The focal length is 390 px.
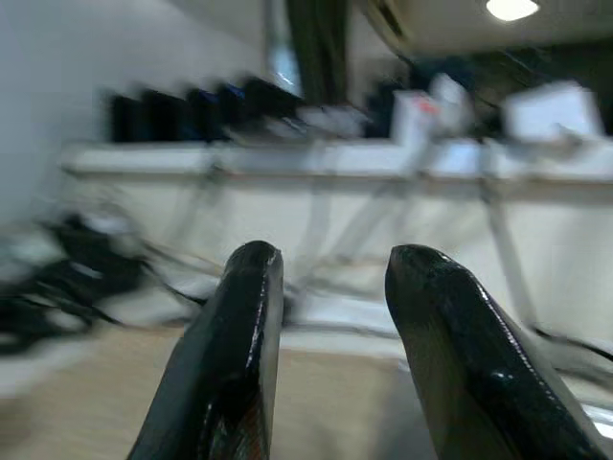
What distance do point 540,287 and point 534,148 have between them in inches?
5.79

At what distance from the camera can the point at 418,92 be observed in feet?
1.553

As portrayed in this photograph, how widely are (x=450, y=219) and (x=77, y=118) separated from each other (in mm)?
780

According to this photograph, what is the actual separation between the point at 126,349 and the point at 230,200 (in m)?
0.247

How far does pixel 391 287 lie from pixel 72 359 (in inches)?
16.15

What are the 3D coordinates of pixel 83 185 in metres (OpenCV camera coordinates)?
(-0.456, -0.079, 0.791)

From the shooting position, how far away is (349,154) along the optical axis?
1.499 feet

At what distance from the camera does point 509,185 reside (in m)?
0.378

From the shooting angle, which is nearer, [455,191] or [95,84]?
[455,191]

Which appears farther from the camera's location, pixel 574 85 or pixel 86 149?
pixel 86 149

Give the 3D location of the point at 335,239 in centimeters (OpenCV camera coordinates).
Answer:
(3.9, 2.0, 49.8)

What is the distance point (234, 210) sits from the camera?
22.45 inches

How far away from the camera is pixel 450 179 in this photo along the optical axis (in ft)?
1.383

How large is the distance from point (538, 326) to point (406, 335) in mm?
396

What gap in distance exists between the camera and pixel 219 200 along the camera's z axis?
58.7 cm

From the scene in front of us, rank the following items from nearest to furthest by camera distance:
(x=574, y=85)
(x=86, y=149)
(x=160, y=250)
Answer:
(x=574, y=85), (x=160, y=250), (x=86, y=149)

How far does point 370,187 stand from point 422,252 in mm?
392

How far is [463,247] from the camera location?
1.418ft

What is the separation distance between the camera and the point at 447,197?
434 mm

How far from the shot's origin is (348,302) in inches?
19.52

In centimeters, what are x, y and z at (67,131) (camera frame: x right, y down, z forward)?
(-49.7, -19.2, 80.2)

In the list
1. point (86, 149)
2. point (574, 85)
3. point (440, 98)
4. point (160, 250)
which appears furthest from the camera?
point (86, 149)
